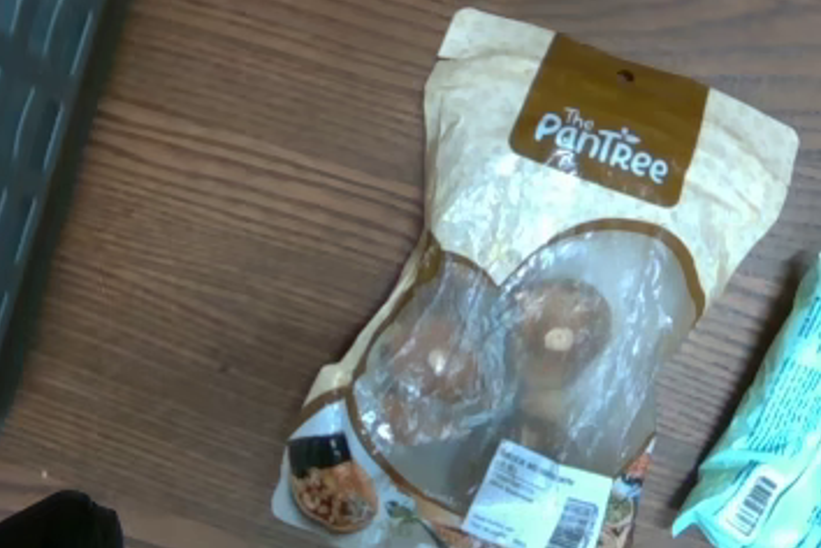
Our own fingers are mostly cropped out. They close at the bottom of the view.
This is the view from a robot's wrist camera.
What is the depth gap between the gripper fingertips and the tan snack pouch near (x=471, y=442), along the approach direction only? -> 0.156 meters.
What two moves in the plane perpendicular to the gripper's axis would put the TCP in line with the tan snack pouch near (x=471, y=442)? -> Right 0.001 meters, then down 0.110 meters.
